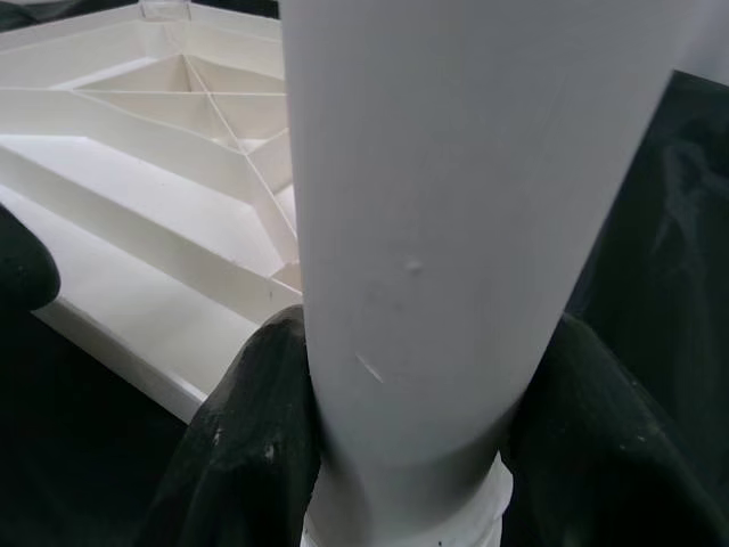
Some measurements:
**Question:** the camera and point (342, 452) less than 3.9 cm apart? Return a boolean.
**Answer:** False

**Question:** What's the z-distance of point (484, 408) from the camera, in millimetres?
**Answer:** 61 mm

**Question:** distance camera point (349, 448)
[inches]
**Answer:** 2.6 in

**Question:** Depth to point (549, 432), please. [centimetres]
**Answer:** 6.2 cm

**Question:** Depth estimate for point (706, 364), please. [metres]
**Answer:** 0.236 m

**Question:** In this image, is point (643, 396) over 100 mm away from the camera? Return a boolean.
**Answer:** False

